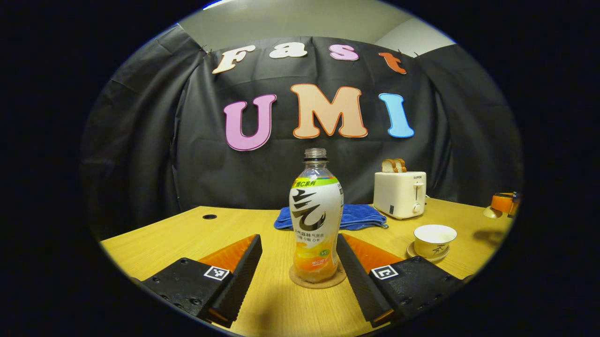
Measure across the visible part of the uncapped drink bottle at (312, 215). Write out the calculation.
Real size ≈ 5.7 cm
Endpoints: (291, 215), (341, 215)
Size in pixels = 341 − 291 = 50 px
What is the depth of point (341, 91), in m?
0.66
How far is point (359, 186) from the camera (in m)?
0.69
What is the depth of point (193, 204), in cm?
62.7
